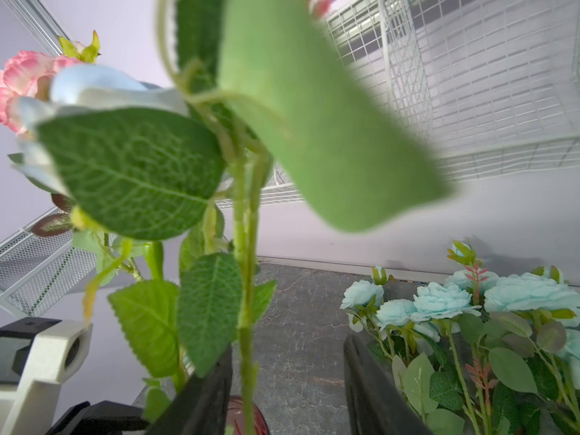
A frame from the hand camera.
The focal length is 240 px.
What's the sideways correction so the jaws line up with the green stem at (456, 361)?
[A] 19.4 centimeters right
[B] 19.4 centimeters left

A

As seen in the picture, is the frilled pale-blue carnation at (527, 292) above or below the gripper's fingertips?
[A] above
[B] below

A

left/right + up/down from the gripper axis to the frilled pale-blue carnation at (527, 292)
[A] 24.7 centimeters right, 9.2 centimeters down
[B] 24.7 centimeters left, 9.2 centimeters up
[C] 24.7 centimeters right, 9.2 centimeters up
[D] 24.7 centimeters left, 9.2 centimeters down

A

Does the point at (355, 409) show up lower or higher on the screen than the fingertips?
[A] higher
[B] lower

B

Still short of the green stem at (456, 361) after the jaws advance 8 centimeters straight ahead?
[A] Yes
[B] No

A

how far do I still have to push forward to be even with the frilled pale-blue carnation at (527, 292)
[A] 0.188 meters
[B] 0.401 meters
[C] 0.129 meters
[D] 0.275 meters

C

